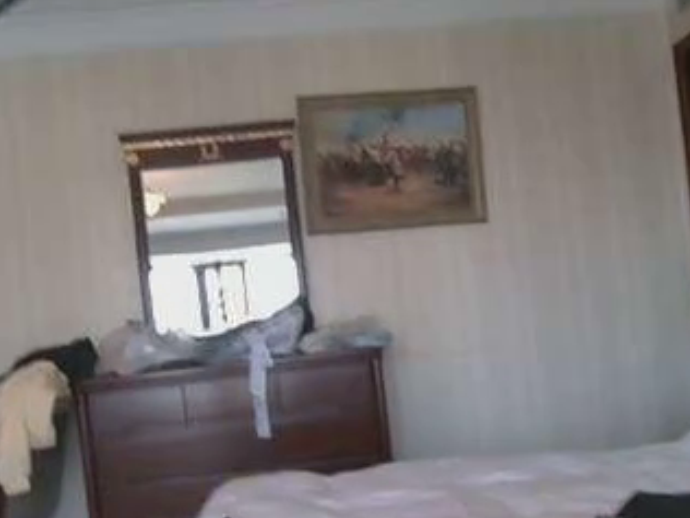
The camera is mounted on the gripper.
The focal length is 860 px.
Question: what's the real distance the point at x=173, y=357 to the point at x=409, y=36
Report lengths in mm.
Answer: It comes to 1826 millimetres.

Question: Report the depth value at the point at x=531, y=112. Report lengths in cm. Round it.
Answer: Around 404 centimetres.

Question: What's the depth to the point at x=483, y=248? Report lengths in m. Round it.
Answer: 3.95 metres from the camera.

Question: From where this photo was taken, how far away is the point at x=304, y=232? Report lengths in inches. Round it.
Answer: Somewhere near 152 inches.

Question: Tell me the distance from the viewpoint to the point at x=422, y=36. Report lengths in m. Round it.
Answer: Approximately 4.03 metres.

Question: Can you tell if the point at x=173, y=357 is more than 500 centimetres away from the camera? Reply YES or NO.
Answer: NO

